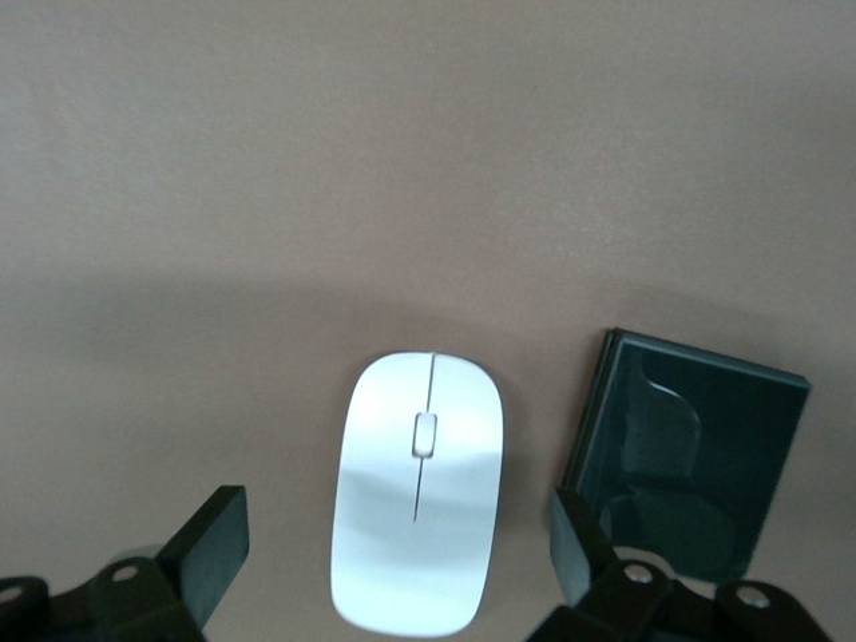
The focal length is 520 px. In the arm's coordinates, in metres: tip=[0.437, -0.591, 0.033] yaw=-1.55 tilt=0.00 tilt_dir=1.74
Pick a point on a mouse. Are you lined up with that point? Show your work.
Mouse: at (420, 462)
Spot straight below the gripper: (402, 506)
Offset right in the picture ≈ 0.006 m
Offset up in the picture ≈ 0.015 m
Picture right, in the arm's axes = (cos(yaw), sin(yaw)) = (cos(-1.55), sin(-1.55)) = (0.021, -1.000)
Picture up, in the arm's axes = (-sin(yaw), cos(yaw)) = (1.000, 0.021)
Move = offset right × picture right + offset up × picture up = 0.006 × (0.021, -1.000) + 0.015 × (1.000, 0.021) = (0.015, -0.006) m
Goal = tip + move = (0.437, -0.591) + (0.015, -0.006) = (0.452, -0.597) m
Distance to move = √(0.015² + (-0.006)²) = 0.016 m
Lined up (within 0.02 m)? 0.016 < 0.02, so yes
